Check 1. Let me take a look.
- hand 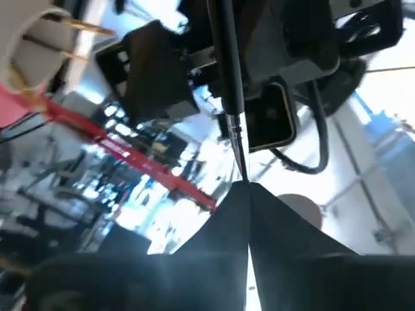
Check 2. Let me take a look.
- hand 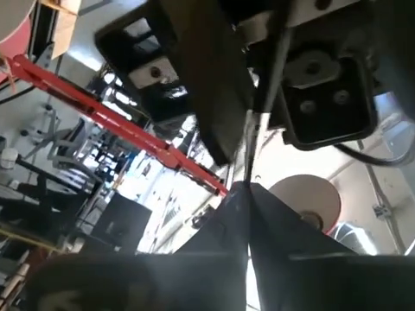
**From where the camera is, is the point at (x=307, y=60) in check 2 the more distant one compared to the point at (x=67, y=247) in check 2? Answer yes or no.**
No

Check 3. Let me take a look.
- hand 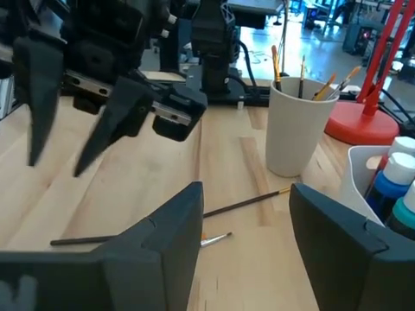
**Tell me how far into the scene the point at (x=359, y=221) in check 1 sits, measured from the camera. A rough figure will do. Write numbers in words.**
Two hundred sixty-nine centimetres

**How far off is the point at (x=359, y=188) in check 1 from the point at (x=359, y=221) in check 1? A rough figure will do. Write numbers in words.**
Thirty-four centimetres

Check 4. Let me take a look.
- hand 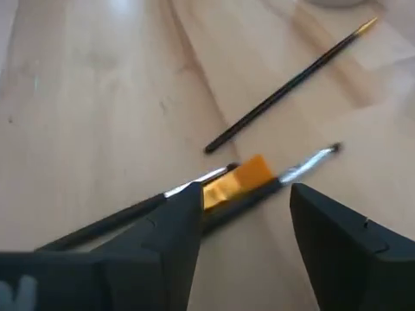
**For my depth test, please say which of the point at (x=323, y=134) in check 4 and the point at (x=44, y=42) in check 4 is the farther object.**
The point at (x=44, y=42) in check 4

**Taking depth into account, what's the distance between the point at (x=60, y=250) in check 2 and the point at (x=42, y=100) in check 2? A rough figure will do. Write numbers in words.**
One hundred sixty-five centimetres

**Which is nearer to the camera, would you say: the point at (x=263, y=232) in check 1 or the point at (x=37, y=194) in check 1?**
The point at (x=263, y=232) in check 1

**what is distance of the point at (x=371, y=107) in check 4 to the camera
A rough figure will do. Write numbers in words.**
Fifteen centimetres

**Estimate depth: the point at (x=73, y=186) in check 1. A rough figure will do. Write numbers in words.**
Three hundred nineteen centimetres

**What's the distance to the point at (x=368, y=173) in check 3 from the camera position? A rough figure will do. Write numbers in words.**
Thirty-three centimetres

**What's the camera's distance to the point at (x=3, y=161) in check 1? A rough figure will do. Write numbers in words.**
Fifty-two centimetres

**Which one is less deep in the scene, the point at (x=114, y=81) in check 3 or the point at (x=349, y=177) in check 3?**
The point at (x=114, y=81) in check 3

